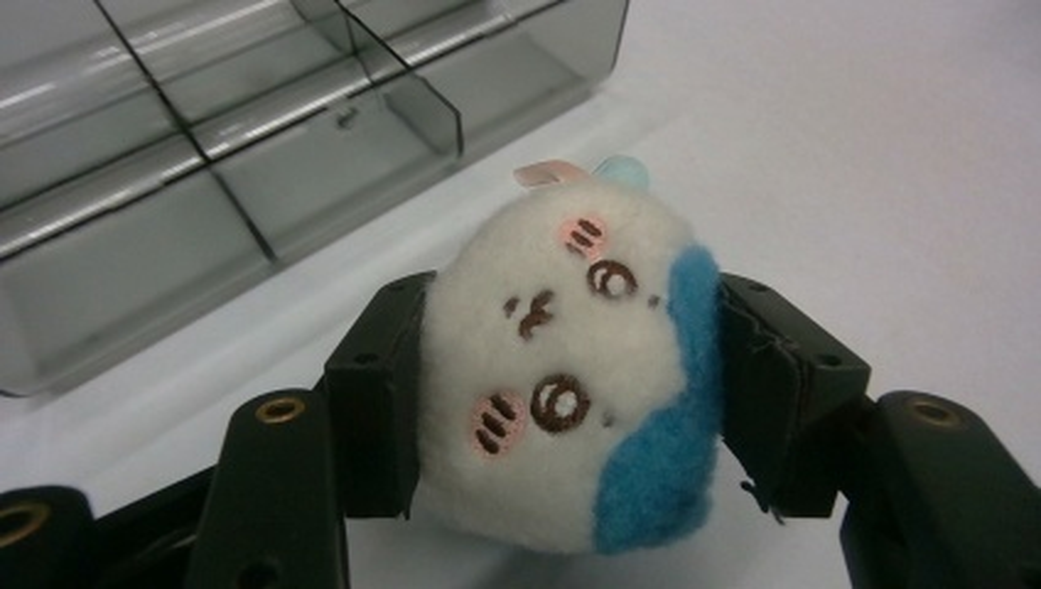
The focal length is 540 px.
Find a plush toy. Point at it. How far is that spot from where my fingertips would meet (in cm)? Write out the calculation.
Where the fingertips would meet: pixel (566, 330), depth ≈ 11.4 cm
Plush toy: pixel (573, 396), depth ≈ 7.0 cm
Forward = object depth - fingertip depth = 7.0 - 11.4 = -4.4 cm
Right of the fingertips ≈ -0.3 cm
Down from the fingertips ≈ 0.6 cm
Total distance = √(forward² + right² + down²) = √((-4.4)² + (-0.3)² + 0.6²) = 4.5 cm
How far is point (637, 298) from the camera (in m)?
0.075
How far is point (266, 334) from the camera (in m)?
0.136
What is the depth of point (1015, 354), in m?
0.136
